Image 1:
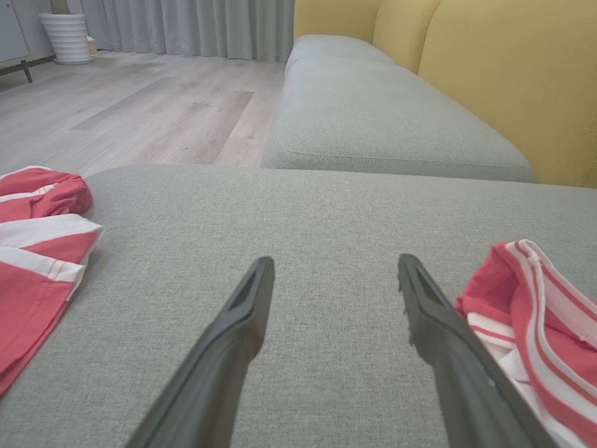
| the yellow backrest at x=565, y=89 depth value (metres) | 0.58 |
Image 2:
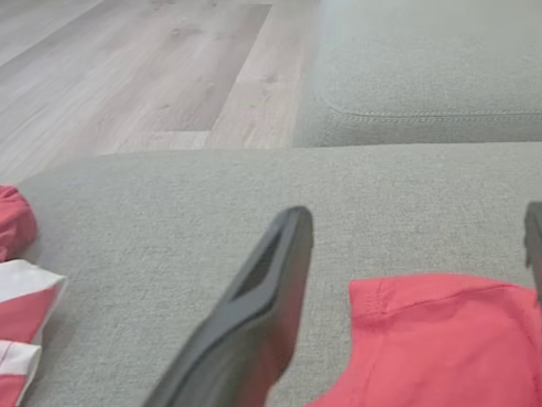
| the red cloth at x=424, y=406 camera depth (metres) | 0.21 |
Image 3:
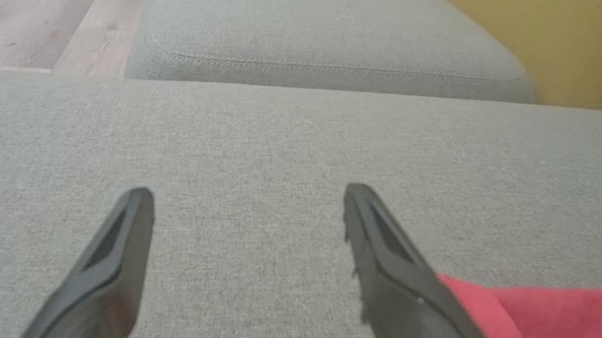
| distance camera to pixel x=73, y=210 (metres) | 0.26 |
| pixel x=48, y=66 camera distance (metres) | 1.19 |
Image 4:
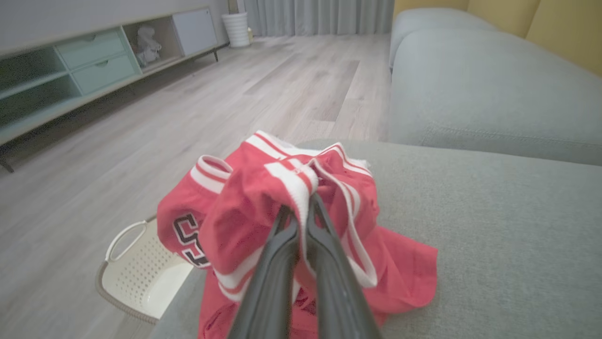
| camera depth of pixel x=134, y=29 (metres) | 1.84 |
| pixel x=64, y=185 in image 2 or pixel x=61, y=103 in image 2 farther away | pixel x=61, y=103 in image 2 |
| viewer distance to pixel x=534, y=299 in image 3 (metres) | 0.23 |
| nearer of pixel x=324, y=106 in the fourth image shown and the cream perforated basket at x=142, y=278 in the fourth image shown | cream perforated basket at x=142, y=278 in the fourth image shown |
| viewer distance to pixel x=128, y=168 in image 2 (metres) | 0.48 |
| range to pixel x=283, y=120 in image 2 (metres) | 1.37 |
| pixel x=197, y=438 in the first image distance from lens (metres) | 0.05 |
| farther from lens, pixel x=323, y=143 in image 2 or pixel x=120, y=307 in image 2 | pixel x=323, y=143 in image 2 |
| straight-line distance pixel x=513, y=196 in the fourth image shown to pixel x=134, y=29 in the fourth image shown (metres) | 2.60 |
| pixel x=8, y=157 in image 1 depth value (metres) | 1.31 |
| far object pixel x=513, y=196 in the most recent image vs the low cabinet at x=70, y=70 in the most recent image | low cabinet at x=70, y=70 in the most recent image |
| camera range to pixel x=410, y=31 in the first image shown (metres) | 1.56 |
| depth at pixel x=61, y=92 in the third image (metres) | 0.39 |
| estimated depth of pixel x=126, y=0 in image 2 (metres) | 2.55 |
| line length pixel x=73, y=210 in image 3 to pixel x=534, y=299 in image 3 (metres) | 0.24 |
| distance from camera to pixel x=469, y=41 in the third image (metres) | 0.72 |
